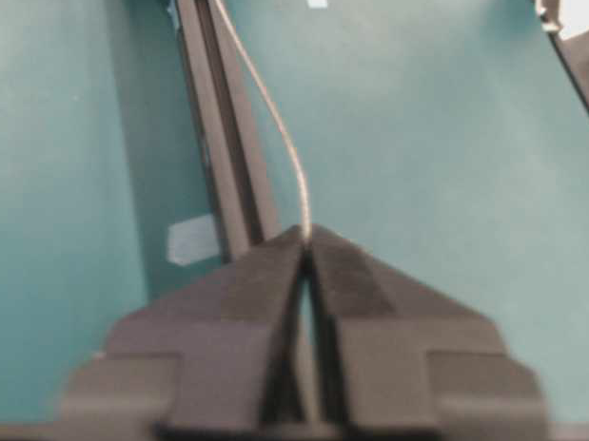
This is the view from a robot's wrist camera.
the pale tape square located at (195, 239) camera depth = 24.1 centimeters
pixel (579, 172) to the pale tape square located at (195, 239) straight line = 19.4 centimeters
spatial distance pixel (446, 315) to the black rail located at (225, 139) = 16.9 centimeters
